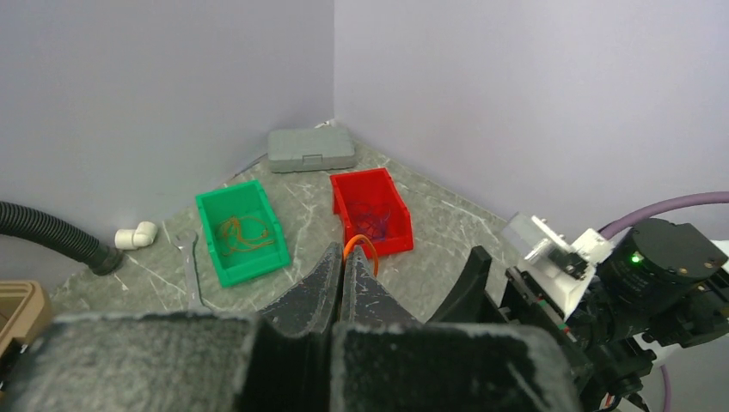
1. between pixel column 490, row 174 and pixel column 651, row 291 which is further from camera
Pixel column 490, row 174 is further away.
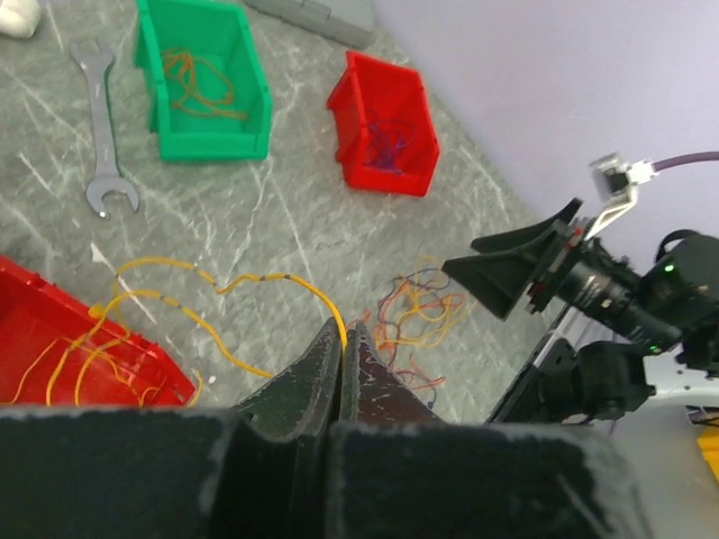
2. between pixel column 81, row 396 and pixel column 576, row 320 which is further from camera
Pixel column 576, row 320 is further away.
